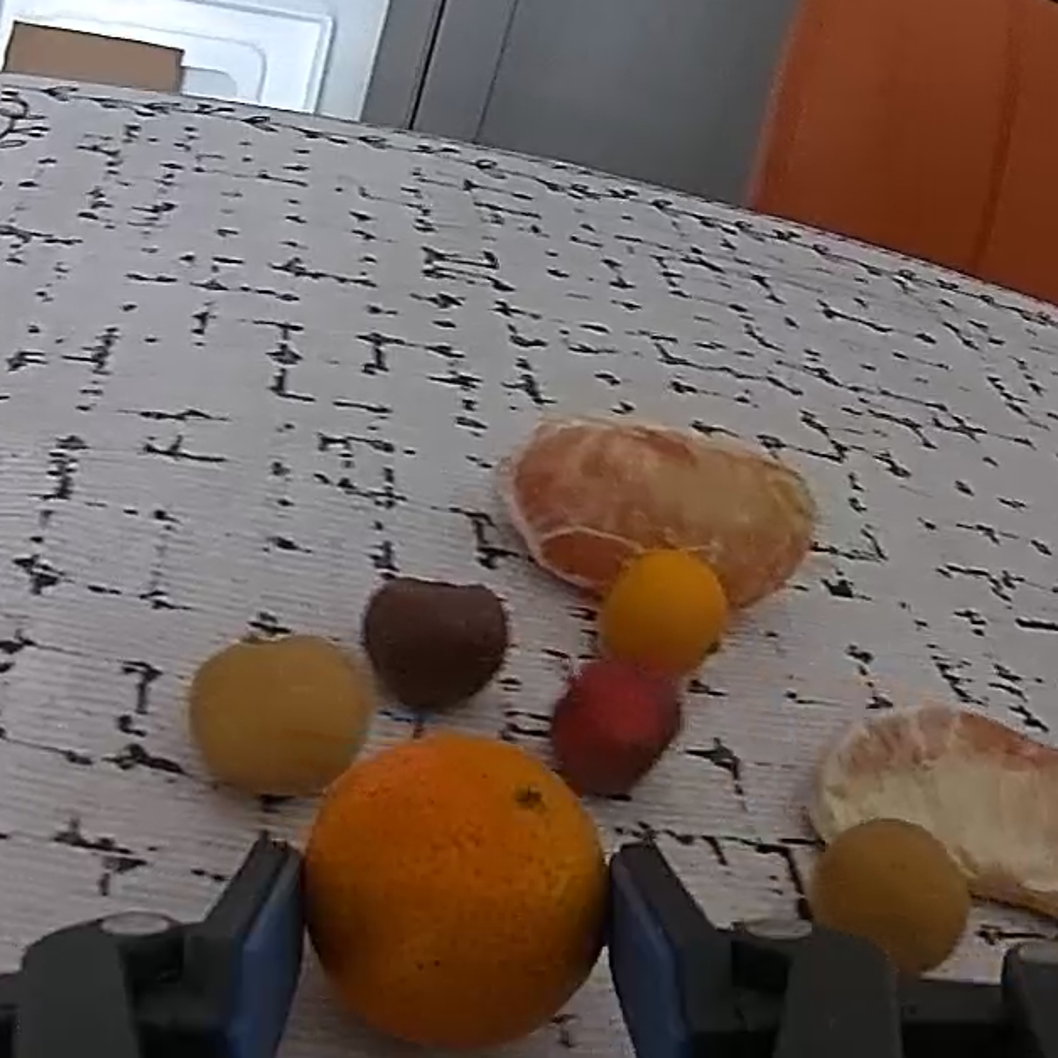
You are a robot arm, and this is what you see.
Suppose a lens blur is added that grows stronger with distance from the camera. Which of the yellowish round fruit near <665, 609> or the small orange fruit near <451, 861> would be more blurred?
The yellowish round fruit.

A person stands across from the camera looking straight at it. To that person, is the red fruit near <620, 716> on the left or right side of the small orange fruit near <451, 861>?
Left.

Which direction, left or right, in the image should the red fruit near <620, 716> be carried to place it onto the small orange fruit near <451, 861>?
Left.

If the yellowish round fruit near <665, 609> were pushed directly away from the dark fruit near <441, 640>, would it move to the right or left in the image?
Right.

